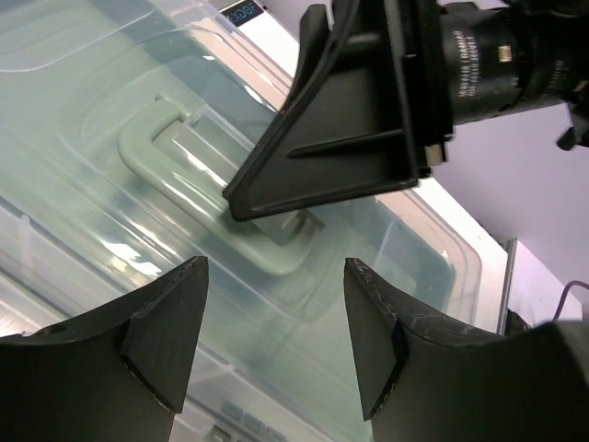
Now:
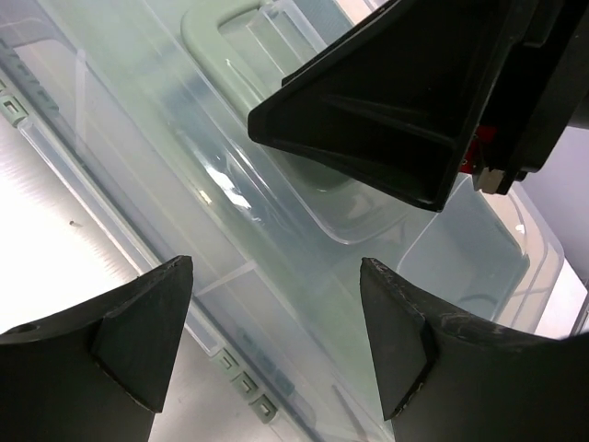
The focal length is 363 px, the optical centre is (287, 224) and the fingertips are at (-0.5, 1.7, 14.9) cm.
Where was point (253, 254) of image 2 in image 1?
[228, 356]
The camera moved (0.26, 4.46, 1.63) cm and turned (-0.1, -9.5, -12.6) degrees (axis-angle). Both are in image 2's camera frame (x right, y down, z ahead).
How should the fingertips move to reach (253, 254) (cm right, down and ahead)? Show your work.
In image 1: (228, 356)
Lens distortion: small
Without the rotation = (228, 356) rotated by (0.1, 9.5, 12.6) degrees = (262, 344)
Disparity in y = 344 - 254 = 90 px
Pixels from centre = 344 - 224 = 120 px
Depth = (focal length * move down - pixels from centre * move ahead) / disparity = (363 * 4.46 - 120 * 1.63) / 90 = (1618.98 - 195.6) / 90 = 1423.38 / 90 = 15.8 cm
Right of the camera = (x - centre x) * depth / focal length = (253 - 287) * 15.8 / 363 = -1.5 cm
Down from the camera = (y - centre y) * depth / focal length = (254 - 224) * 15.8 / 363 = 1.3 cm
Offset = (right, down, depth) - fingertips = (-1.5, 1.3, 15.8) - (-0.5, 1.7, 14.9) = (-1.0, -0.4, 0.9) cm
Between the fingers? maybe
